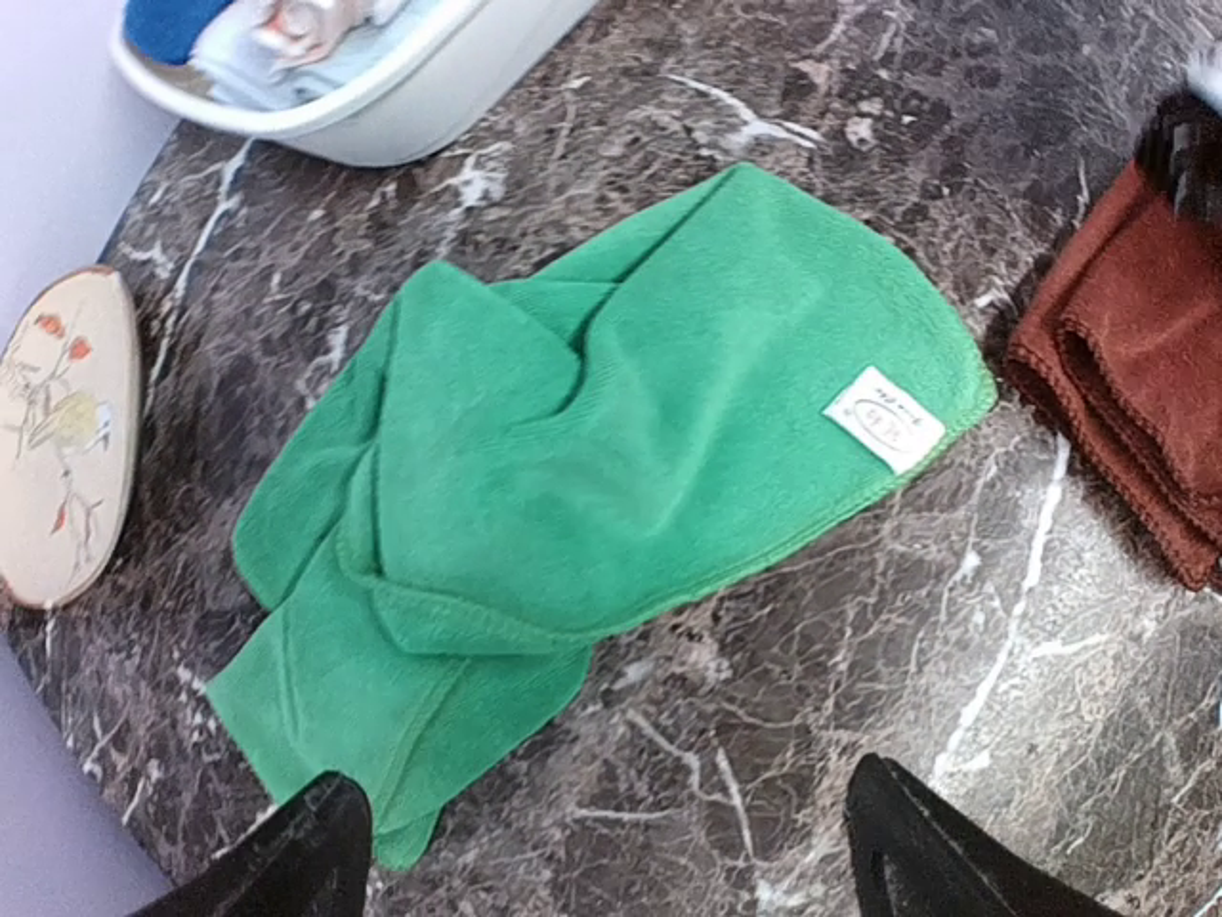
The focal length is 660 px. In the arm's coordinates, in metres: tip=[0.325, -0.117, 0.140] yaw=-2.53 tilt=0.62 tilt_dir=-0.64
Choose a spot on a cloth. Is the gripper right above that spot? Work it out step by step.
Cloth: pixel (1114, 354)
Spot straight below the gripper: (689, 676)
Error right in the picture: about 0.153 m
Error up in the picture: about 0.098 m
Picture right, in the arm's axes = (cos(yaw), sin(yaw)) = (cos(-2.53), sin(-2.53)) = (-0.819, -0.574)
Picture up, in the arm's axes = (-sin(yaw), cos(yaw)) = (0.574, -0.819)
Move = error right * picture right + error up * picture up = 0.153 * (-0.819, -0.574) + 0.098 * (0.574, -0.819) = (-0.069, -0.168) m
Goal = tip + move = (0.325, -0.117) + (-0.069, -0.168) = (0.256, -0.285) m
Length of the move = sqrt((-0.069)^2 + (-0.168)^2) = 0.182 m
Lined up (within 0.02 m)? 0.182 >= 0.02, so no
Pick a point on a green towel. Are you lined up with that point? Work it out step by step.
Green towel: pixel (554, 457)
Spot straight below the gripper: (689, 676)
Error right in the picture: about -0.035 m
Error up in the picture: about 0.071 m
Picture right, in the arm's axes = (cos(yaw), sin(yaw)) = (cos(-2.53), sin(-2.53)) = (-0.819, -0.574)
Picture up, in the arm's axes = (-sin(yaw), cos(yaw)) = (0.574, -0.819)
Move = error right * picture right + error up * picture up = -0.035 * (-0.819, -0.574) + 0.071 * (0.574, -0.819) = (0.069, -0.038) m
Goal = tip + move = (0.325, -0.117) + (0.069, -0.038) = (0.394, -0.155) m
Length of the move = sqrt(0.069^2 + (-0.038)^2) = 0.079 m
Lined up (within 0.02 m)? 0.079 >= 0.02, so no
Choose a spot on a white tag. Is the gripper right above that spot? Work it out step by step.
White tag: pixel (881, 415)
Spot straight below the gripper: (689, 676)
Error right in the picture: about 0.068 m
Error up in the picture: about 0.085 m
Picture right, in the arm's axes = (cos(yaw), sin(yaw)) = (cos(-2.53), sin(-2.53)) = (-0.819, -0.574)
Picture up, in the arm's axes = (-sin(yaw), cos(yaw)) = (0.574, -0.819)
Move = error right * picture right + error up * picture up = 0.068 * (-0.819, -0.574) + 0.085 * (0.574, -0.819) = (-0.007, -0.109) m
Goal = tip + move = (0.325, -0.117) + (-0.007, -0.109) = (0.318, -0.226) m
Length of the move = sqrt((-0.007)^2 + (-0.109)^2) = 0.109 m
Lined up (within 0.02 m)? 0.109 >= 0.02, so no
